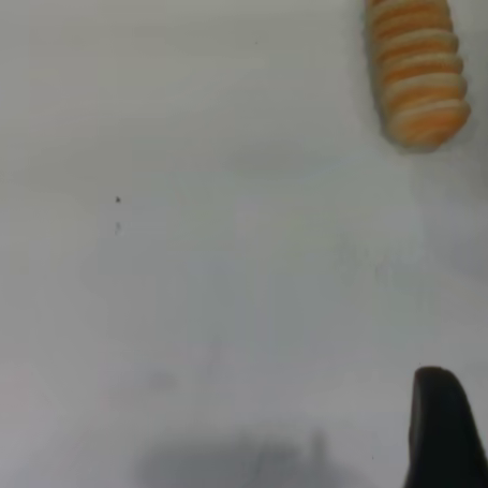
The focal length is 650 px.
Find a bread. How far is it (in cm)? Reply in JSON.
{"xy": [416, 63], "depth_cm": 47.4}
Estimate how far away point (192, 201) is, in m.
0.483
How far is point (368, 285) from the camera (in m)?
0.476
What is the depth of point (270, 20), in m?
0.523
